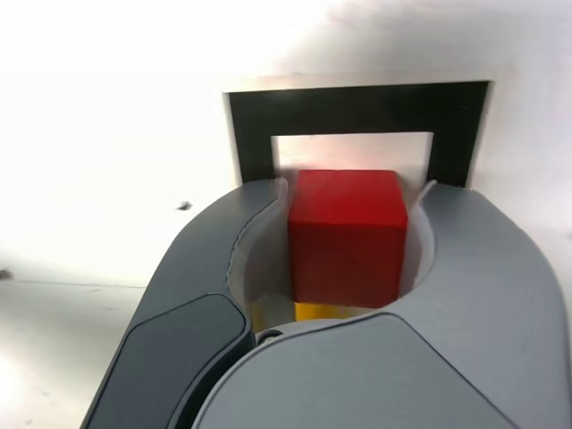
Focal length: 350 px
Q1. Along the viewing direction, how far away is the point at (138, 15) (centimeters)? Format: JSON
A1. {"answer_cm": 12.5}

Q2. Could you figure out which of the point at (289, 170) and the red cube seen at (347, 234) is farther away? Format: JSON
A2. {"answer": "point at (289, 170)"}

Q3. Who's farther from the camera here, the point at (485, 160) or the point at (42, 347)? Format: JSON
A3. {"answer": "point at (42, 347)"}

